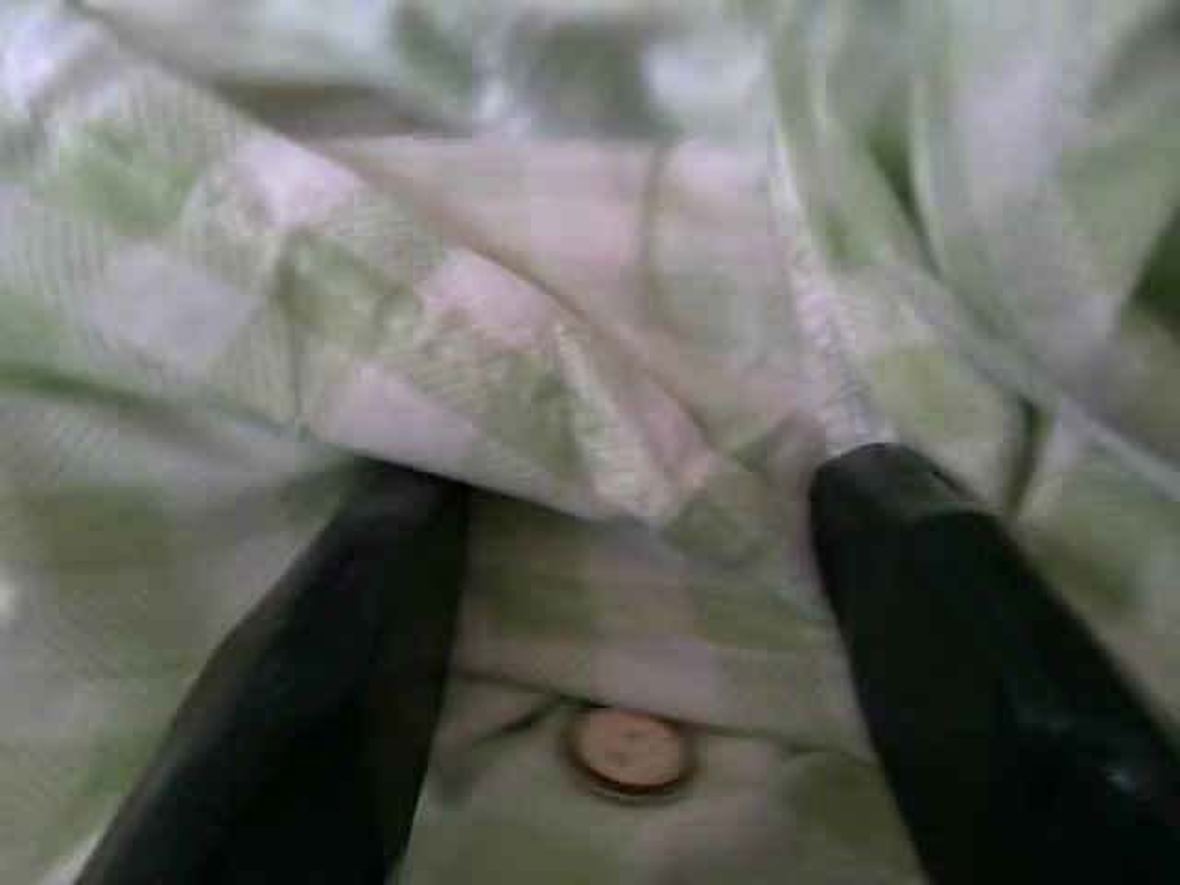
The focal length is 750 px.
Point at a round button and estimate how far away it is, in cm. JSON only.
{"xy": [629, 749], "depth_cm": 8.7}
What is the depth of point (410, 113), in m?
0.103
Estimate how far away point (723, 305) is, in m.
0.100
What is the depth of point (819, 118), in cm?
10.0
